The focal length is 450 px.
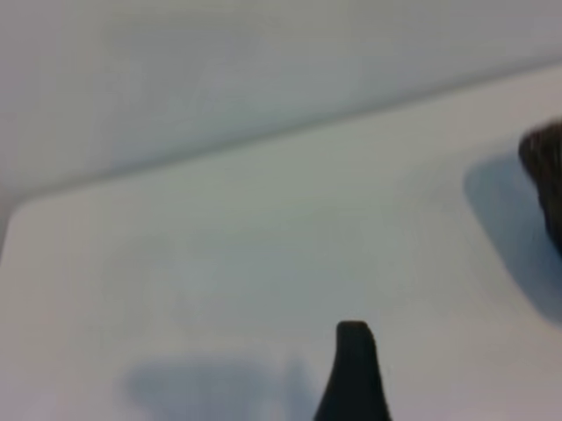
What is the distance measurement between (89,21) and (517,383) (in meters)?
0.504

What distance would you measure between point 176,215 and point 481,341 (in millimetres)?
341

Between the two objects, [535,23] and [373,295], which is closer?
[373,295]

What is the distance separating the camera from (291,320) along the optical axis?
0.419 meters

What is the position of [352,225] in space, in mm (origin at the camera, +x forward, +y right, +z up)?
(472, 69, -28)

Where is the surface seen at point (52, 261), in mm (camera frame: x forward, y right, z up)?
(516, -264, -71)

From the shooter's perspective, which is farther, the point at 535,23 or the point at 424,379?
the point at 535,23

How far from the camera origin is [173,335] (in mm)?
434

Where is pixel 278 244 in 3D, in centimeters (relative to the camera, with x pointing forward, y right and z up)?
(47.5, -0.8, -4.8)

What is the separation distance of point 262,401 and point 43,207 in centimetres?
38.2

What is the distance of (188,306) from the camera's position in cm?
44.9

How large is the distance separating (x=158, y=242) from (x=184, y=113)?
164 millimetres

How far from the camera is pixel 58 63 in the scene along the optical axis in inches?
18.90

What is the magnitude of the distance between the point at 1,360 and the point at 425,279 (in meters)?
0.414

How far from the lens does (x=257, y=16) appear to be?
49.2 centimetres

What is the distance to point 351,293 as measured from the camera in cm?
42.4

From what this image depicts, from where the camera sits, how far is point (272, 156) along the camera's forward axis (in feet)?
1.863

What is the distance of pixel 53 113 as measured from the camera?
0.520 m

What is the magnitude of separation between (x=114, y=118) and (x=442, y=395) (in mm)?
451

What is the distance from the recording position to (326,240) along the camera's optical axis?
46.7cm
